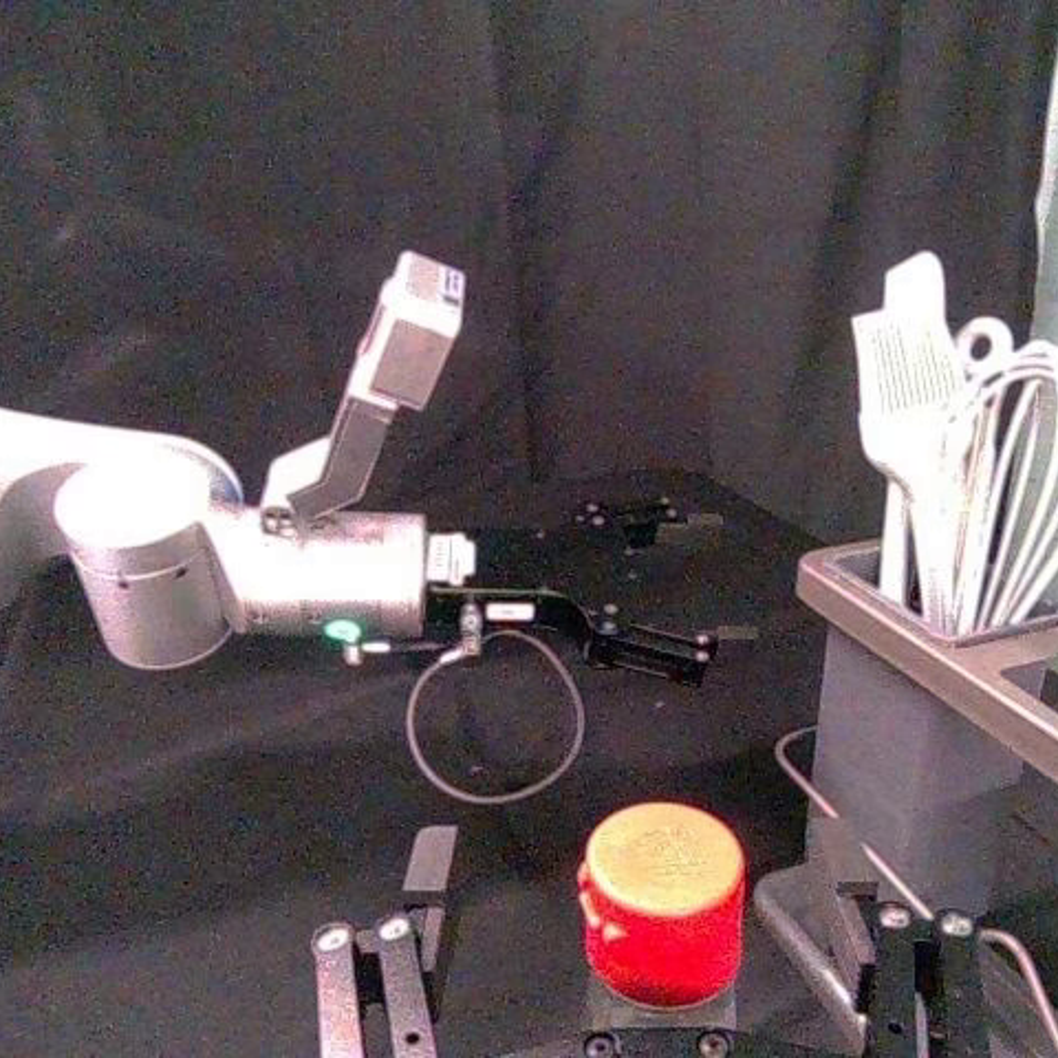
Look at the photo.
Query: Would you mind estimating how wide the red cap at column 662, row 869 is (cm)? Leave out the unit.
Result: 2.8
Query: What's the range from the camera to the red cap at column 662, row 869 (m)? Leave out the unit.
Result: 0.152
